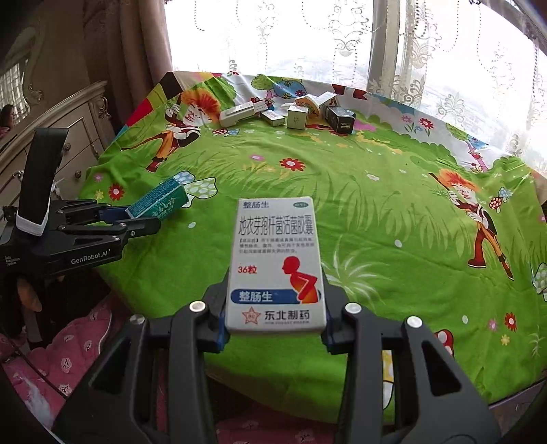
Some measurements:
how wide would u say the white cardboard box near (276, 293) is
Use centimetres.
3.9cm

